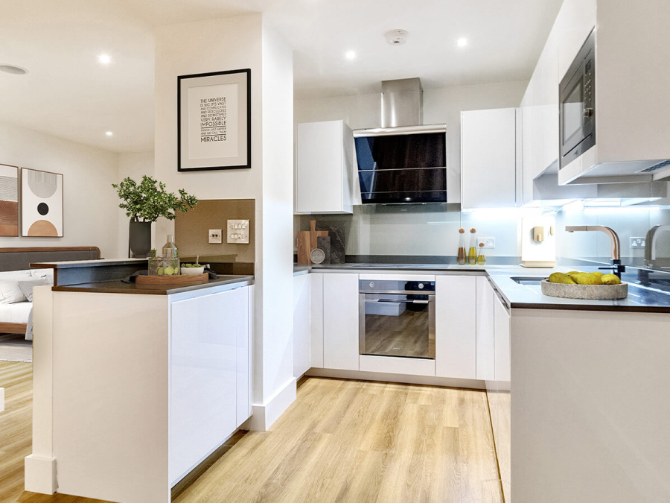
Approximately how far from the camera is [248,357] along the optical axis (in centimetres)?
266

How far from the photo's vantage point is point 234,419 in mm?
2471

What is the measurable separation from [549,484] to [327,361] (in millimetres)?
2258

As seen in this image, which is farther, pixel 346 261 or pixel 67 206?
pixel 67 206

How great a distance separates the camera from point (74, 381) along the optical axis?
1955 mm

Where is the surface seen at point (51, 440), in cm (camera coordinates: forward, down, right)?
(199, 78, -117)

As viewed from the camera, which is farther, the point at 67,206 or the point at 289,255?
the point at 67,206

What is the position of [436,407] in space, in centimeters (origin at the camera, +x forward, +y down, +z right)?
(317, 98, 64)

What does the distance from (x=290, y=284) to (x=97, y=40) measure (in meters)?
1.96

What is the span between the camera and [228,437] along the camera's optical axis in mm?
2471

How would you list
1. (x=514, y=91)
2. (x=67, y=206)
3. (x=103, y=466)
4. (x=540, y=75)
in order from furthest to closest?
1. (x=67, y=206)
2. (x=514, y=91)
3. (x=540, y=75)
4. (x=103, y=466)

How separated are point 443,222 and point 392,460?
228 centimetres

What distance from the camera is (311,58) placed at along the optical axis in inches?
135

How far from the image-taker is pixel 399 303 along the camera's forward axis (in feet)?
11.9

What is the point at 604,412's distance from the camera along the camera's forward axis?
1599 millimetres

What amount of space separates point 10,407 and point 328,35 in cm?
309

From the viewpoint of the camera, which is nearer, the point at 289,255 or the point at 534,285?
the point at 534,285

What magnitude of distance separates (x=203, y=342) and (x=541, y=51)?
9.50ft

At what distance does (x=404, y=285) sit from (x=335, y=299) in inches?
20.8

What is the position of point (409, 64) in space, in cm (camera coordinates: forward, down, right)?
(361, -135, 53)

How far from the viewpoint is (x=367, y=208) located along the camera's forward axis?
171 inches

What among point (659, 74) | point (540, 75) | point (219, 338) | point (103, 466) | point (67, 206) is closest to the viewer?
point (659, 74)

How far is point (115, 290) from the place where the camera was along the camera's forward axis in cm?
192
